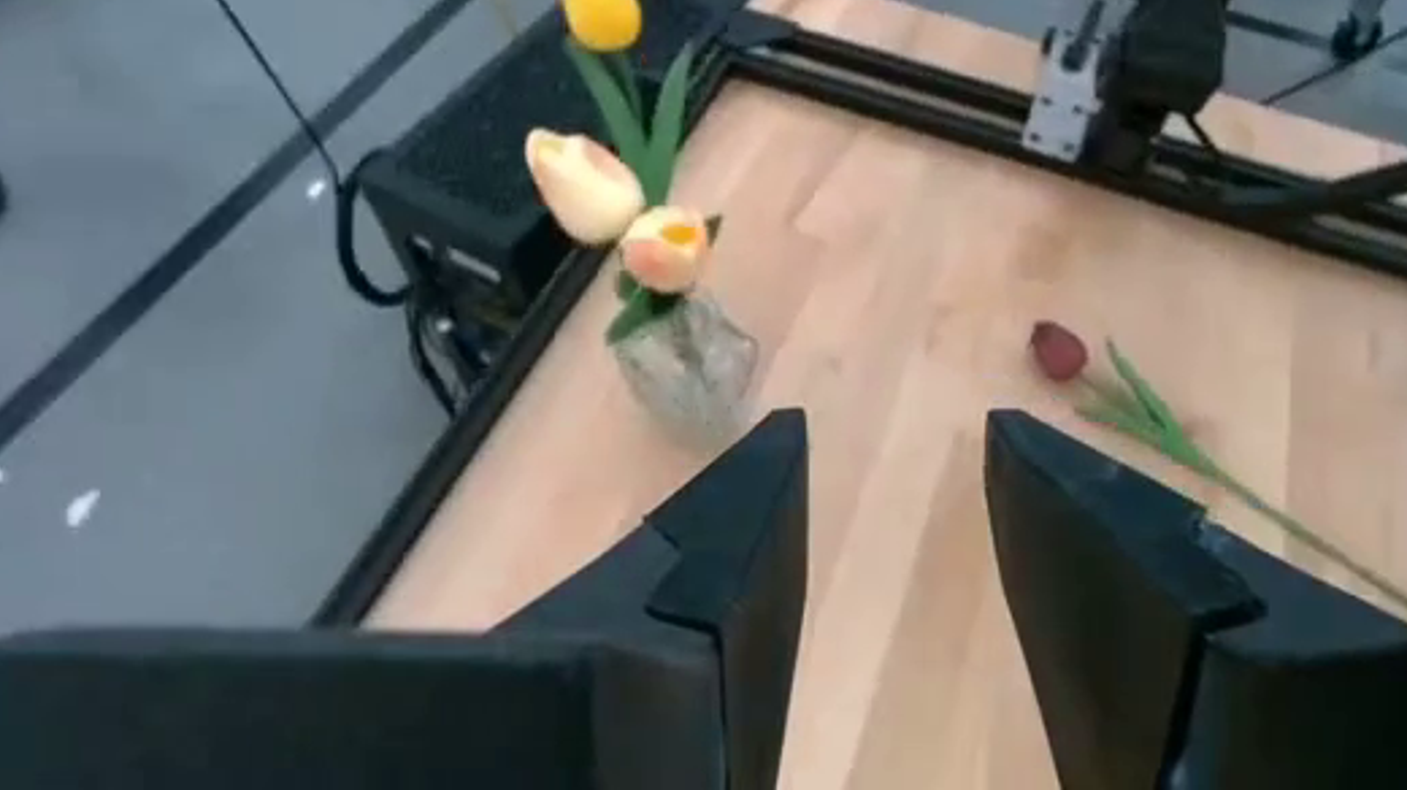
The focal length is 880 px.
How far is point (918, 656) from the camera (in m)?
0.538
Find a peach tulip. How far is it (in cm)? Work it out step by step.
Position in the image: (588, 185)
Edge pixels: (551, 207), (608, 150)
Span in the image = sqrt((608 - 551)**2 + (207 - 150)**2) = 81 px
Actual span ~ 3.0 cm
Depth = focal length * actual span / span in the image = 880 * 3.0 / 81 = 32.6 cm
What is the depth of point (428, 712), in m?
0.035
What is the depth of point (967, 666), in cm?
53.6
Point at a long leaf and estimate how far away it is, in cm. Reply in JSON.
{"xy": [607, 96], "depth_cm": 45.3}
